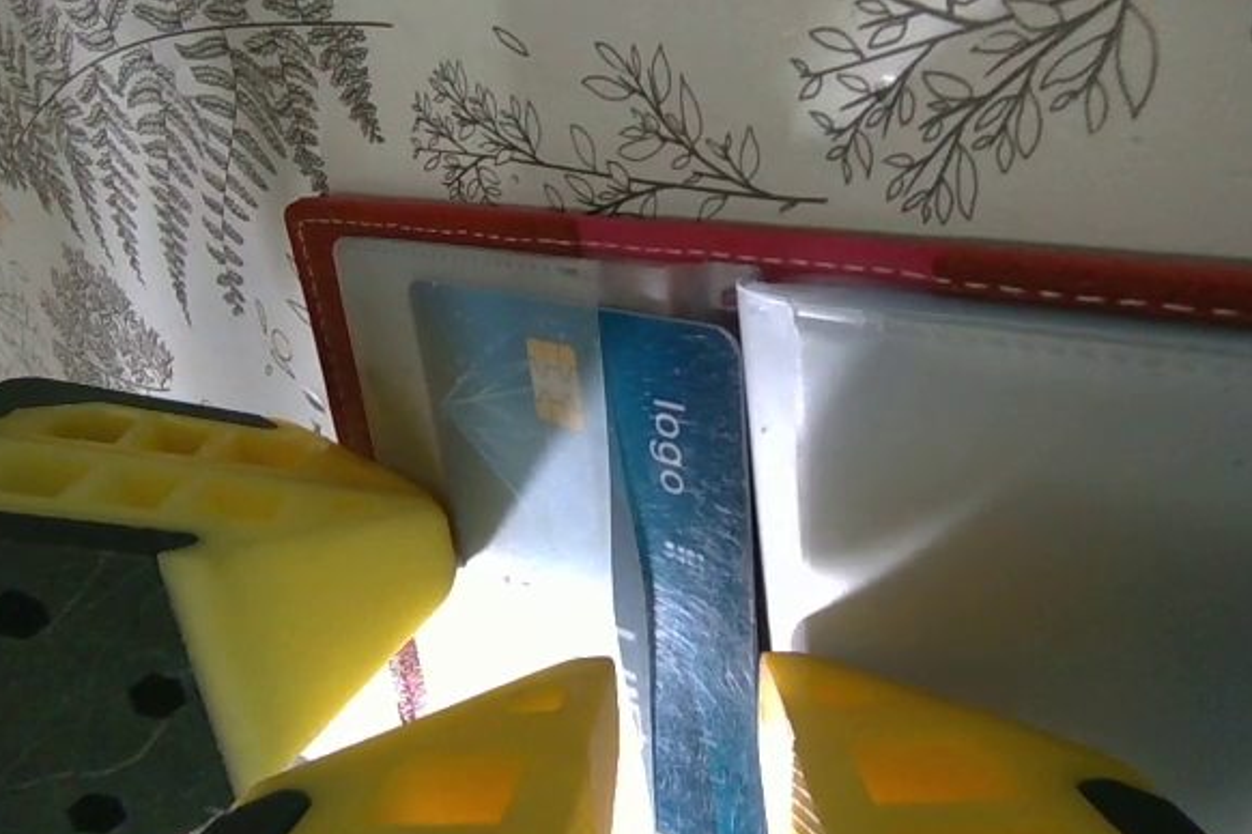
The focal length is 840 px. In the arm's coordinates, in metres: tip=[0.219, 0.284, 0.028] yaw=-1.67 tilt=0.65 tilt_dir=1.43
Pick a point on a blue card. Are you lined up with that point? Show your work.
Blue card: at (674, 484)
Going straight down, the gripper lands at: (744, 639)
Gap right in the picture ~ -0.010 m
Gap up in the picture ~ 0.018 m
Picture right, in the arm's axes = (cos(yaw), sin(yaw)) = (cos(-1.67), sin(-1.67)) = (-0.099, -0.995)
Picture up, in the arm's axes = (-sin(yaw), cos(yaw)) = (0.995, -0.099)
Move = gap right * picture right + gap up * picture up = -0.010 * (-0.099, -0.995) + 0.018 * (0.995, -0.099) = (0.019, 0.008) m
Goal = tip + move = (0.219, 0.284) + (0.019, 0.008) = (0.238, 0.292) m
Distance to move = sqrt(0.019**2 + 0.008**2) = 0.021 m
Lined up (within 0.02 m)? 0.021 >= 0.02, so no
